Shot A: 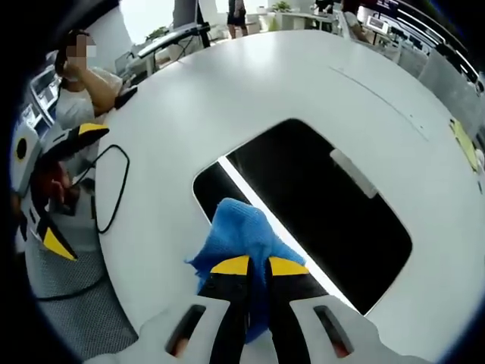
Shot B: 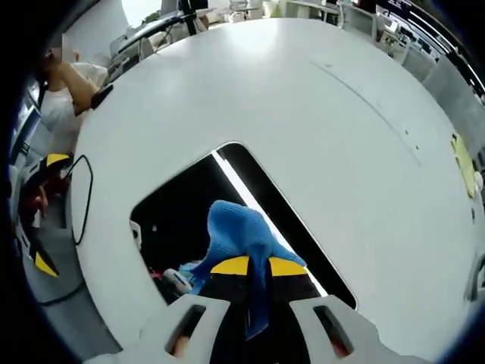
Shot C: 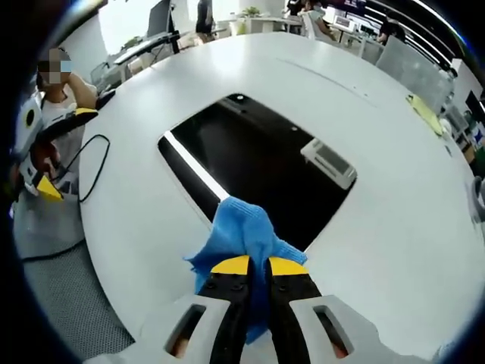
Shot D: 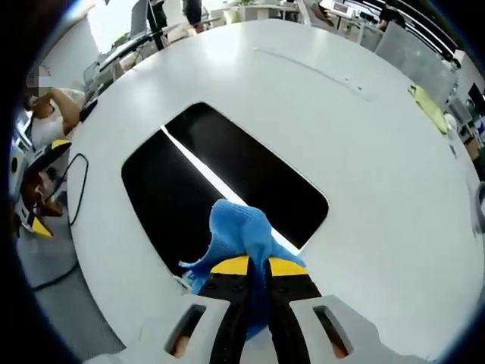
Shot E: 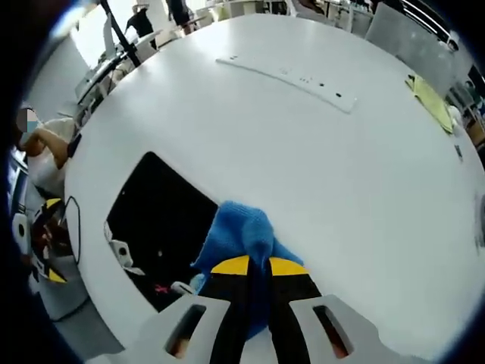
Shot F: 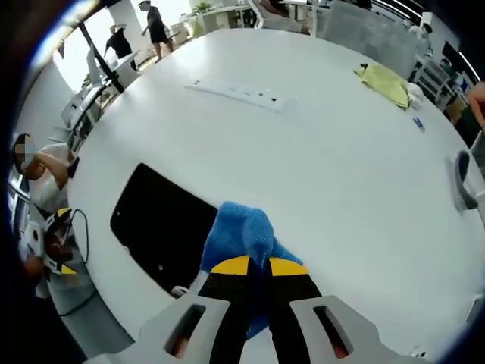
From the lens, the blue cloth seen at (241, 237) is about 11.7 cm away.
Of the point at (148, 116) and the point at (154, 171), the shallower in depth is the point at (154, 171).
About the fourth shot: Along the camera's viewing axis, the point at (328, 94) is 21.6 cm out.
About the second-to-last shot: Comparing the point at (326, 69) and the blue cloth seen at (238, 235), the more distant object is the point at (326, 69).
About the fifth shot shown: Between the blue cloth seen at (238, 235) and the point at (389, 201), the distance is 18.1 cm.
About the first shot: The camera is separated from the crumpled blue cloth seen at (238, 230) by 11.7 cm.
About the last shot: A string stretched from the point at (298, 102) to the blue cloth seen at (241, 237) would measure 29.2 cm.
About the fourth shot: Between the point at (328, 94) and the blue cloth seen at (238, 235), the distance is 25.6 cm.
